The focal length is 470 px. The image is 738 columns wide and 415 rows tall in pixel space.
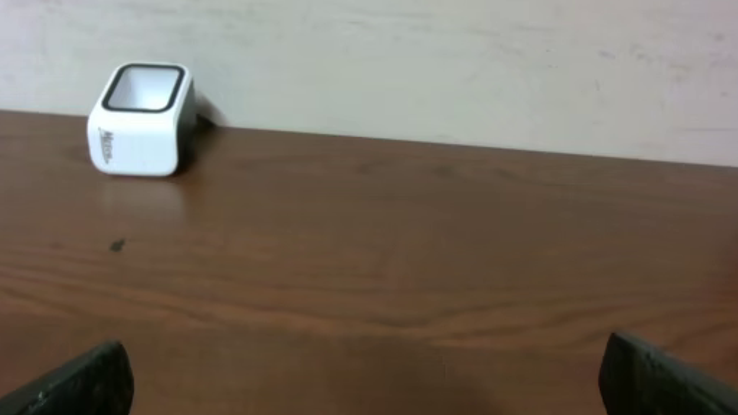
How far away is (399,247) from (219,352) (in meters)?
0.18

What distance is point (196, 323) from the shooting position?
0.32 meters

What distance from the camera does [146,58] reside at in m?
0.56

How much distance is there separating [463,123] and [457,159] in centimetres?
5.5

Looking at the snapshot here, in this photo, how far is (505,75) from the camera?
0.57 m

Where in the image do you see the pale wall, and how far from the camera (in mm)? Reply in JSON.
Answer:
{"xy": [479, 25], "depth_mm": 543}

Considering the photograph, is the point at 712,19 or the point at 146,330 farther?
the point at 712,19

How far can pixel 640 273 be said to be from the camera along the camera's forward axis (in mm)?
410

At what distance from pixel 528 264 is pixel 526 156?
0.24 m

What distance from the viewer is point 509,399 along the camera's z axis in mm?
287

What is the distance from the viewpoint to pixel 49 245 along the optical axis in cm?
37.5

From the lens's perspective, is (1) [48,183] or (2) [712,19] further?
(2) [712,19]

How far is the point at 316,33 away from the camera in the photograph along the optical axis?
1.802 feet

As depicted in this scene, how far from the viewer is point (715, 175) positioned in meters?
0.61

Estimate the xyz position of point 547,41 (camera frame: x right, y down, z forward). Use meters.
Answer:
(0.208, -0.195, 0.550)

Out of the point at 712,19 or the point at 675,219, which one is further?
the point at 712,19

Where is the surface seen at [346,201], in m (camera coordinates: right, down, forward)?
(-0.023, -0.007, 0.475)

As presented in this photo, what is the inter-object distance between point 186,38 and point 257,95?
105mm
